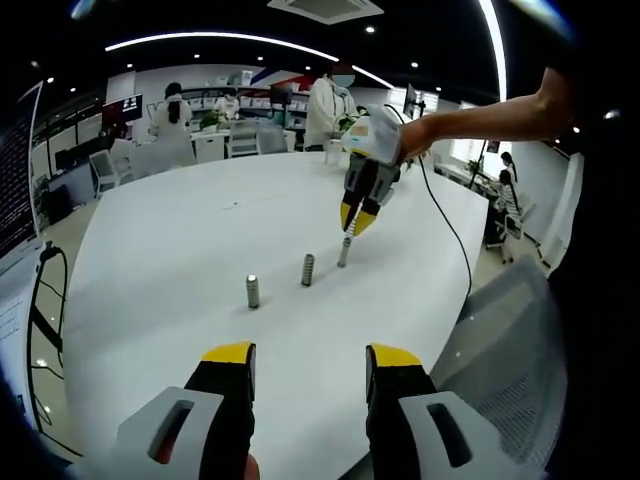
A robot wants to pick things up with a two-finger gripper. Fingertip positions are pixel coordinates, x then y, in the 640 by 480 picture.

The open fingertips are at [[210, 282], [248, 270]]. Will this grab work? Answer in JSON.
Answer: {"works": false, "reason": "misses"}

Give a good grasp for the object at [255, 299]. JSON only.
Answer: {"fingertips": [[243, 296], [263, 292]]}

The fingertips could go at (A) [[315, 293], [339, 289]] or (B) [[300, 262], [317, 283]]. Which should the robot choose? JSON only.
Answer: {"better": "B", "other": "misses"}

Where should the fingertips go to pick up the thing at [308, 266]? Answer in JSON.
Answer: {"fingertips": [[295, 280], [318, 265]]}

